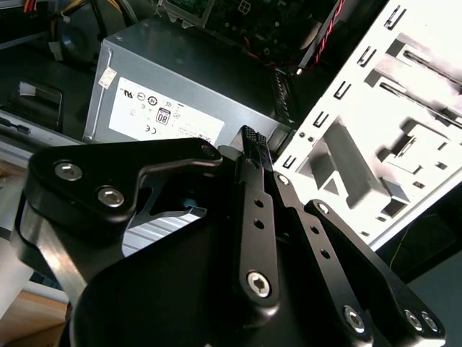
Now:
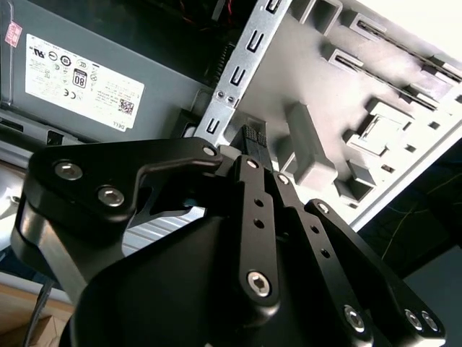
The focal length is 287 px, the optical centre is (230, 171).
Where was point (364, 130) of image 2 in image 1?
[400, 150]
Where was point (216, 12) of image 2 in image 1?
[303, 61]
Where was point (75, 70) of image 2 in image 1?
[160, 109]
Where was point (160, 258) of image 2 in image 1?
on the gripper
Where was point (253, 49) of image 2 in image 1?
[339, 97]
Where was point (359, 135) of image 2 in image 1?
[395, 154]
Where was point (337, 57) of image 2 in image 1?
[382, 84]
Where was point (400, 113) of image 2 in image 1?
[436, 135]
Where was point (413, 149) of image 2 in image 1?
[445, 166]
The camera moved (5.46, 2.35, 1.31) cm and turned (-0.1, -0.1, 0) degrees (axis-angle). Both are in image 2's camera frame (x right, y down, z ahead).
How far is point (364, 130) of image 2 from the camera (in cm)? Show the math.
Match in image 1: (400, 150)
Lens distortion: small
Corrected for the turn = (400, 150) rotated by (0.1, 0.1, 0) degrees = (401, 149)
Disparity in x = 401 - 364 = 37 px
Pixels from centre = 401 - 230 = 171 px
Depth = (focal length * move right - pixels from centre * move ahead) / disparity = (287 * 5.46 - 171 * 1.31) / 37 = (1567.02 - 224.01) / 37 = 1343.01 / 37 = 36.3 cm
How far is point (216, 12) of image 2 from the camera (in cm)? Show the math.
Match in image 1: (303, 61)
Lens distortion: small
Corrected for the turn = (303, 61) rotated by (0.1, 0.1, 0) degrees = (304, 60)
Disparity in x = 304 - 216 = 88 px
Pixels from centre = 304 - 230 = 74 px
Depth = (focal length * move right - pixels from centre * move ahead) / disparity = (287 * 5.46 - 74 * 1.31) / 88 = (1567.02 - 96.94) / 88 = 1470.08 / 88 = 16.7 cm
